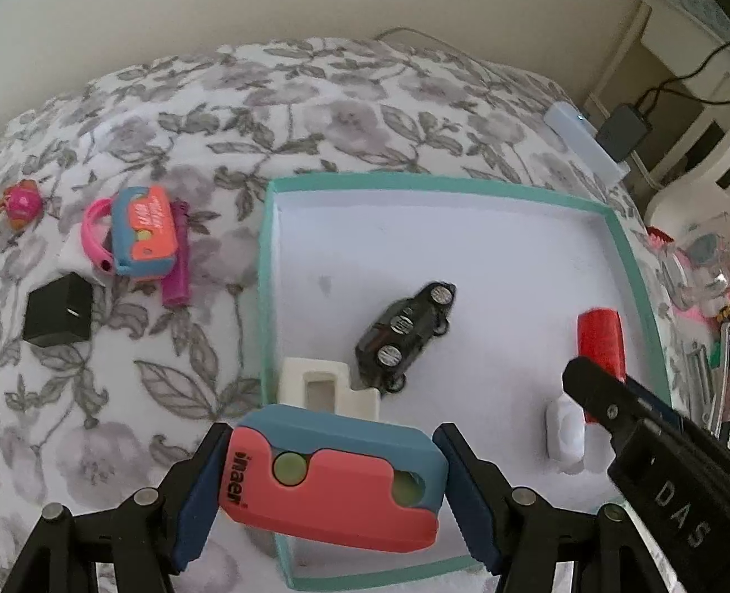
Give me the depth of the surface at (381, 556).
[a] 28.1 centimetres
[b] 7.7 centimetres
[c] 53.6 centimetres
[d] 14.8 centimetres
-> d
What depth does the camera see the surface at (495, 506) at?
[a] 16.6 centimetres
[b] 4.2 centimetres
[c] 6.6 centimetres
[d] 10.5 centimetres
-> c
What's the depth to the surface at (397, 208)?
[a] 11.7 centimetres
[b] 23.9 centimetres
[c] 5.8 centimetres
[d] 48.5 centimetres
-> b
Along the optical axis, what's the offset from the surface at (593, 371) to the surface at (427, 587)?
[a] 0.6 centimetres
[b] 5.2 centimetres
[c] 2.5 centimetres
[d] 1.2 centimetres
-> c
